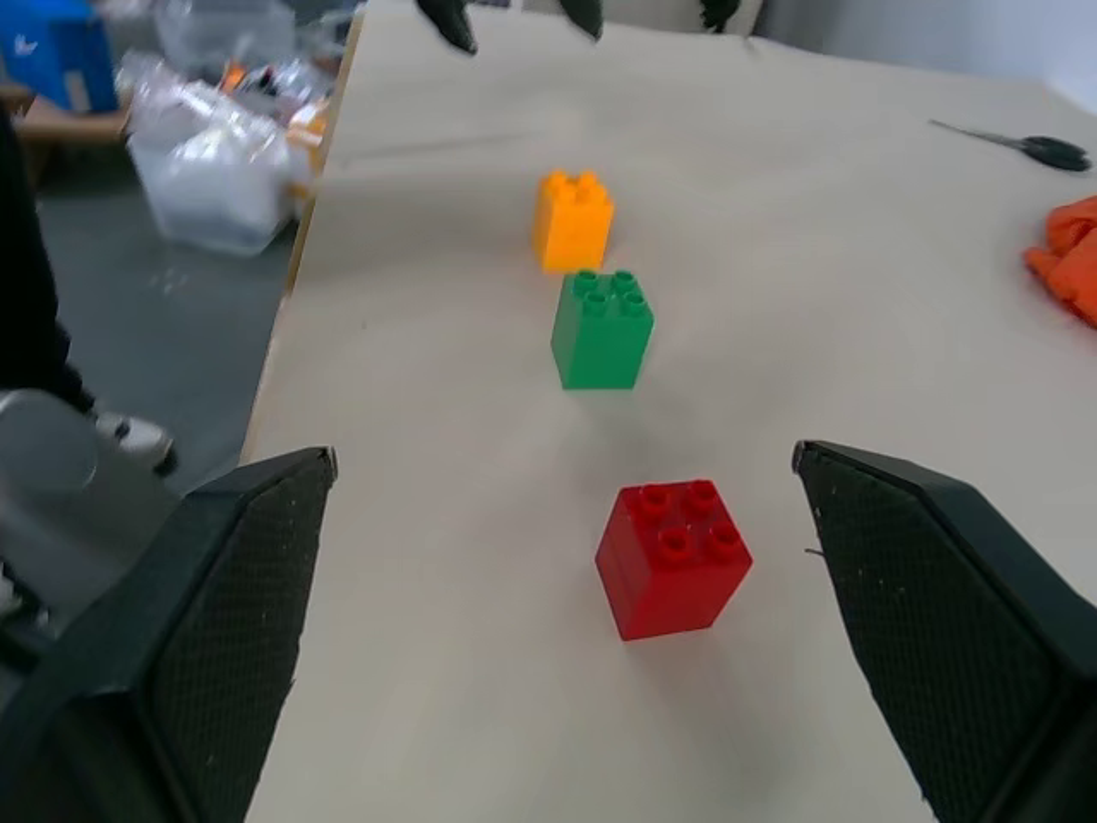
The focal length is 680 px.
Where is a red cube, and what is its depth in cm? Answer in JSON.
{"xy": [671, 558], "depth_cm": 18.1}
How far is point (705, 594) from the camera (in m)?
0.192
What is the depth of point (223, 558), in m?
0.066
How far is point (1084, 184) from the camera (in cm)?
55.3
